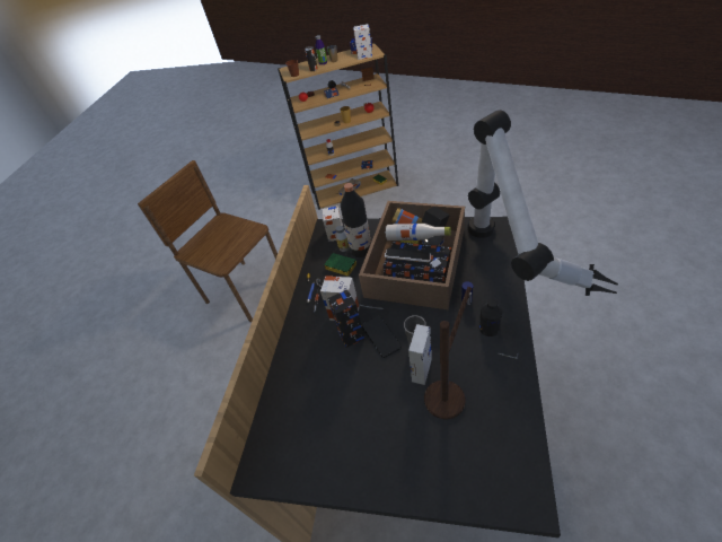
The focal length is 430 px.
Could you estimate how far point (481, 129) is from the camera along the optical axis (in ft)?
4.356

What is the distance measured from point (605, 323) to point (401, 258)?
59.17 inches

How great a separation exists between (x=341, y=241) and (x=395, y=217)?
9.00 inches

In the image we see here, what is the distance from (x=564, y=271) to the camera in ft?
3.938

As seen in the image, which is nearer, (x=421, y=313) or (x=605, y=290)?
(x=605, y=290)

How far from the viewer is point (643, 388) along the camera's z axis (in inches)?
80.74

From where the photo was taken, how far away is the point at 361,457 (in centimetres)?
114.8

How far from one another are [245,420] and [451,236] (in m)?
0.992

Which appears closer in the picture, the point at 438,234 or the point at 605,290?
the point at 605,290

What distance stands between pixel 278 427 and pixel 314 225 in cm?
87.3

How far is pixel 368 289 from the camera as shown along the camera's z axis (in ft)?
4.853

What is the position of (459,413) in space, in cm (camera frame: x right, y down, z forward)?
(27.5, 39.7, 118.5)

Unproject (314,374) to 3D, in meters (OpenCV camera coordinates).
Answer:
(-0.147, 0.325, 1.341)

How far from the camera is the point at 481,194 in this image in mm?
1497

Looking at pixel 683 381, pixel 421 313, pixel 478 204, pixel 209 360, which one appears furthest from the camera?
pixel 209 360

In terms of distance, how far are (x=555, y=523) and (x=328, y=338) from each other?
0.796m

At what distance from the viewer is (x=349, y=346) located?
139.1cm

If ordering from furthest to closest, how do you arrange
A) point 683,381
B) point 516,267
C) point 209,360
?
point 209,360 → point 683,381 → point 516,267

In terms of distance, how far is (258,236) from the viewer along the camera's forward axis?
2.513m

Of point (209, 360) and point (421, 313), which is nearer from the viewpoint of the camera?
point (421, 313)

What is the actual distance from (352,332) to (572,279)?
0.667 m

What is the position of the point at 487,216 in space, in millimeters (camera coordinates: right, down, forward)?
(473, -204, 1587)

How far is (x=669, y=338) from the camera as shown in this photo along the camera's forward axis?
2207mm
